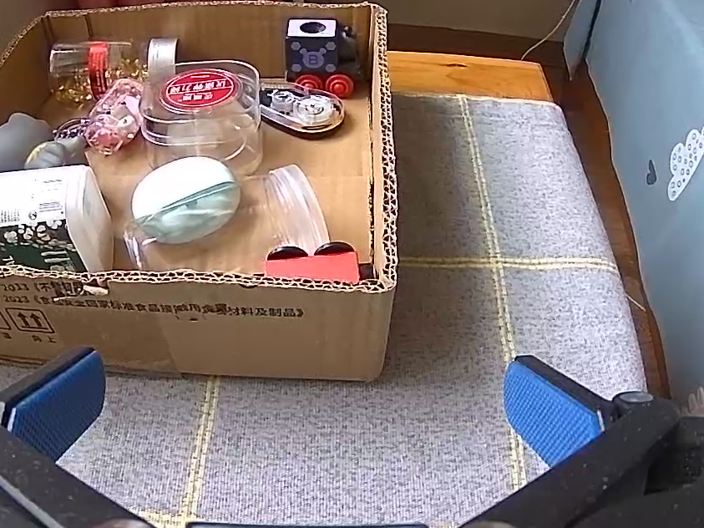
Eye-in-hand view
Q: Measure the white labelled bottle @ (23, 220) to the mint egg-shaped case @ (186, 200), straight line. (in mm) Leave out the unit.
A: 90
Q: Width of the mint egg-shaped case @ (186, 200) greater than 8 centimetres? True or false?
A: false
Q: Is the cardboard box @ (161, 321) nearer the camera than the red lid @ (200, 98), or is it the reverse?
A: cardboard box
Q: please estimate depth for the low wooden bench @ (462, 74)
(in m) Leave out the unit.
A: 0.482
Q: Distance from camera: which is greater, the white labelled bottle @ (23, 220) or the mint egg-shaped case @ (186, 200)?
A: mint egg-shaped case
